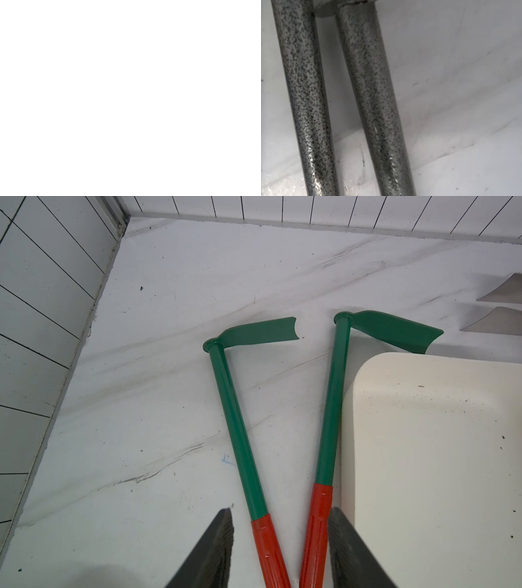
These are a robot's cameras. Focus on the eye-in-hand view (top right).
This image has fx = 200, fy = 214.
Please determine whether point 426,103 is closer to the camera than the grey hoes at 308,97. Answer yes or no.

no

Please determine whether point 408,191 is closer to the camera than point 318,109. Answer yes or no.

no

Please determine whether point 494,190 is closer to the camera than point 348,141. Answer yes or no.

no

Please determine whether point 477,30 is closer to the camera than point 265,80. Answer yes or no.

no

What is the direct line distance between point 477,30 and point 348,141? Give it in cm.

10.3cm

Distance between point 408,191 and the grey hoes at 308,97 please
Give it in cm.

8.0cm

In the actual world, point 318,109 is how far from point 265,80? Give it in cm.

4.9cm

